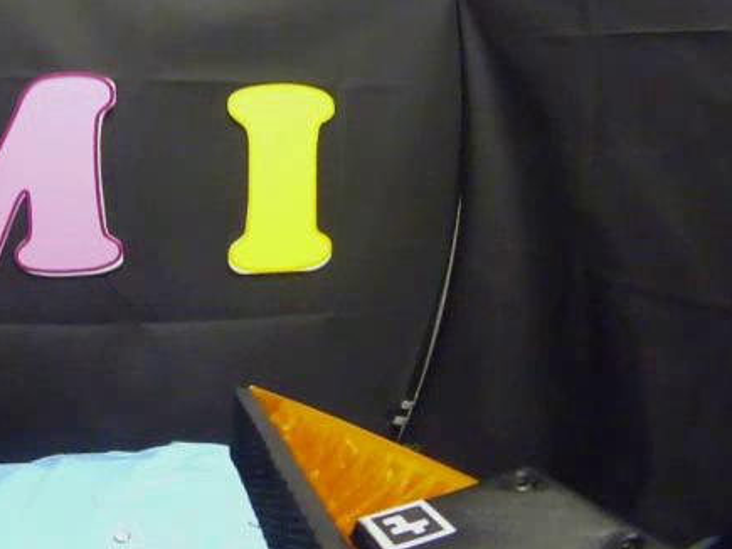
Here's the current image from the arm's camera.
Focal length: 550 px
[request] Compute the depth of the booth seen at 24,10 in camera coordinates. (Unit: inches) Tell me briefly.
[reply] The camera is separated from the booth seen at 24,10 by 20.8in.
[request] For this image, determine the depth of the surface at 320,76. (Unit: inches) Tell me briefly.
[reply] The surface at 320,76 is at a depth of 30.1in.
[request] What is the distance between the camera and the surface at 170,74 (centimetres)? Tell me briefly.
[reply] The z-distance from the camera to the surface at 170,74 is 65.0cm.
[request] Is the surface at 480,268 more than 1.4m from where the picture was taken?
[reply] no
